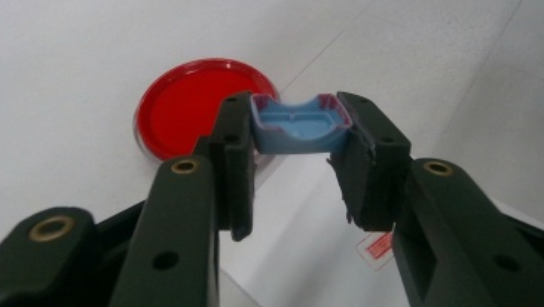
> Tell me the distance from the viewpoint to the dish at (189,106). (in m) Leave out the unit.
0.176
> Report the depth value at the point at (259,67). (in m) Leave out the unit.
0.210
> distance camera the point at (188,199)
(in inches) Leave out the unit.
2.5
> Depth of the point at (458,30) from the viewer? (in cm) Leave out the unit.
22.8
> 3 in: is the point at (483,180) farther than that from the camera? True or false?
true
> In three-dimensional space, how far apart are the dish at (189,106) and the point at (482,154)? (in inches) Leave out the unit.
6.2
